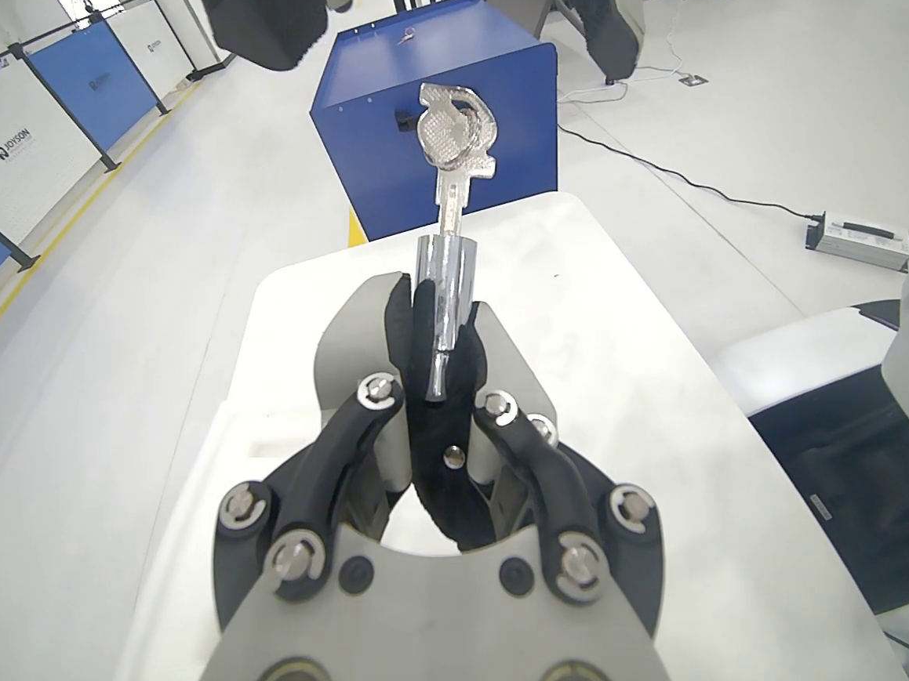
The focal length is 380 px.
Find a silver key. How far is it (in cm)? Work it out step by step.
Location: (453, 136)
Opposite edges: (452, 234), (459, 87)
Size in pixels = √((459 - 452)² + (234 - 87)²) = 147 px
Actual size ≈ 4.9 cm
Distance = focal length · actual size / size in pixels = 380 · 4.9 / 147 = 12.7 cm
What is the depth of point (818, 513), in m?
0.54
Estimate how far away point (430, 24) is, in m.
0.90
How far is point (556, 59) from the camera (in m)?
0.58
